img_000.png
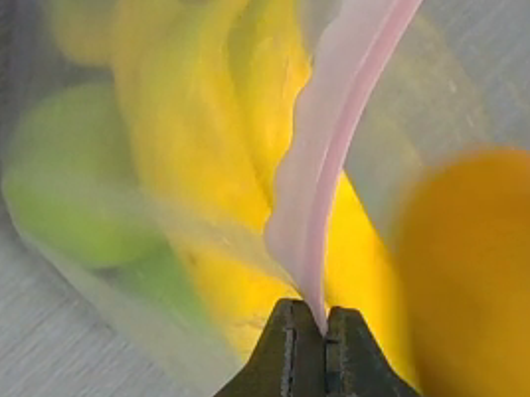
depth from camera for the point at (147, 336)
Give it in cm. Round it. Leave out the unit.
43
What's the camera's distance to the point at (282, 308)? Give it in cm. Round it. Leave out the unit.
14
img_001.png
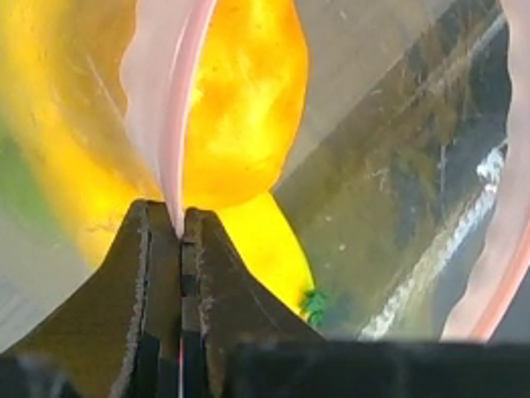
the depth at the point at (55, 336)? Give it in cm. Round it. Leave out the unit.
9
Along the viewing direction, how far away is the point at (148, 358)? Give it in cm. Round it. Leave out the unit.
8
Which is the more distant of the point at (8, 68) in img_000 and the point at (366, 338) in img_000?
point at (8, 68) in img_000
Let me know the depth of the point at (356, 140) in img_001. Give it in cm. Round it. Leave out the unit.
58
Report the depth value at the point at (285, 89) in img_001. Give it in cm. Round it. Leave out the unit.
24
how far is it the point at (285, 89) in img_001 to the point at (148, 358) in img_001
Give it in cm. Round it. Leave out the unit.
17
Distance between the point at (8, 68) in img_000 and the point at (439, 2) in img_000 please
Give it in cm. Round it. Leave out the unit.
28
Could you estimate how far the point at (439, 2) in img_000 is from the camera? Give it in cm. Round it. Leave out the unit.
51
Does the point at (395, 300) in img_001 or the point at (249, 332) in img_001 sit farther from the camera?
point at (395, 300) in img_001
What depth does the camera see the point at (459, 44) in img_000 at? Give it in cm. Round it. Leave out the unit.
53
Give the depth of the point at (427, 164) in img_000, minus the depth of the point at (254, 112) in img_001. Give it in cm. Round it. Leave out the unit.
29
